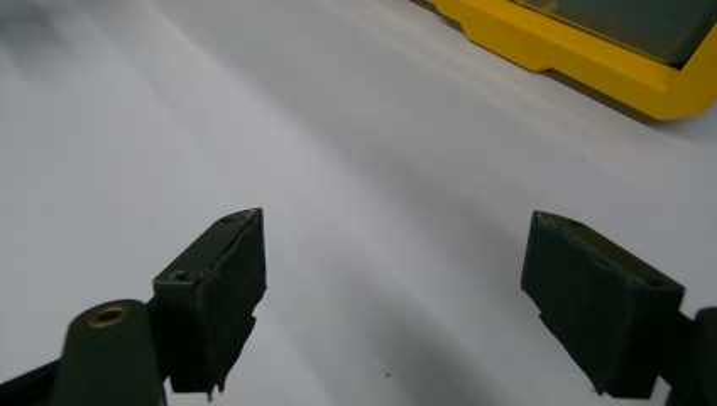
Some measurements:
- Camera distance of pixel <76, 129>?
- about 25.2 centimeters
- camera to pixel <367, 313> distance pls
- about 15.4 centimeters
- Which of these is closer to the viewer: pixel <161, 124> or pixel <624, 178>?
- pixel <624, 178>
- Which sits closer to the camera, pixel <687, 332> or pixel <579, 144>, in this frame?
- pixel <687, 332>
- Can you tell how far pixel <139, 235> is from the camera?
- about 19.5 centimeters
